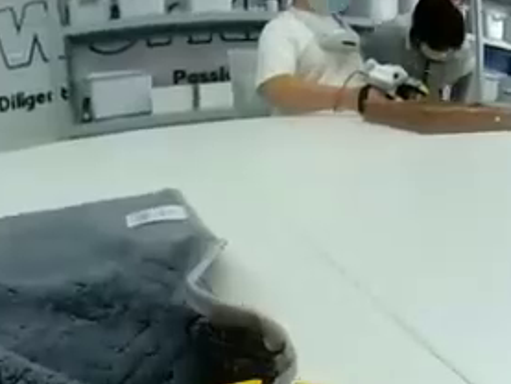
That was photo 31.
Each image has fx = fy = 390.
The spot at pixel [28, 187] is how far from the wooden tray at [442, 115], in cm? 78.7 centimeters
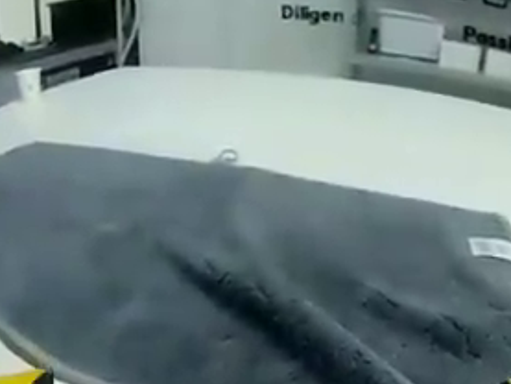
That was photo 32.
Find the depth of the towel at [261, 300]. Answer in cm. I'd say 26.2 centimeters.
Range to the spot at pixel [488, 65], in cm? Its depth is about 197.5 centimeters.
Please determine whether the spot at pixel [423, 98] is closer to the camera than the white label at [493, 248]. No
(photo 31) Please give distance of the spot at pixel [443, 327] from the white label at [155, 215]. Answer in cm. roughly 23.8 centimeters
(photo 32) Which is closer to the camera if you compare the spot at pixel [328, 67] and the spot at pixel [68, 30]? Closer: the spot at pixel [328, 67]
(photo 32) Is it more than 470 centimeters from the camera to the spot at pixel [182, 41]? No
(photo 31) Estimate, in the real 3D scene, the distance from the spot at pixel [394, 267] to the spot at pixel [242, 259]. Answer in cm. Somewhere around 9.7 centimeters.
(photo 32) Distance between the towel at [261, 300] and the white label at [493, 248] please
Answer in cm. Roughly 23.4 centimeters.
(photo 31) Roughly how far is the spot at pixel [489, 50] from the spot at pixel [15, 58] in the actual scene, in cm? Just about 428.8 centimeters.
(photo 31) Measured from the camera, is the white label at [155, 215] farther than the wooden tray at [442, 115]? No
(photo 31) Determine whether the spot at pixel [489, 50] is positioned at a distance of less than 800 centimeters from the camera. Yes
